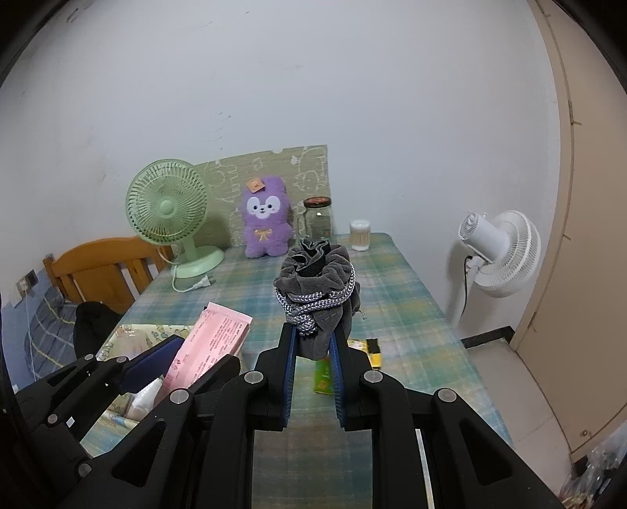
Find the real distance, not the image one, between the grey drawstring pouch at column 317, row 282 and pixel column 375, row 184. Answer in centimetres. 66
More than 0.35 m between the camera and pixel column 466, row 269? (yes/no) Yes.
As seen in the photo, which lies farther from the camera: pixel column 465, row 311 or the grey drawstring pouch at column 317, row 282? pixel column 465, row 311
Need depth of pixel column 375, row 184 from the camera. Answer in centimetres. 68
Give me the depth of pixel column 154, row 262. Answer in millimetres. 738
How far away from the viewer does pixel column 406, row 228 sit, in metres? 0.75
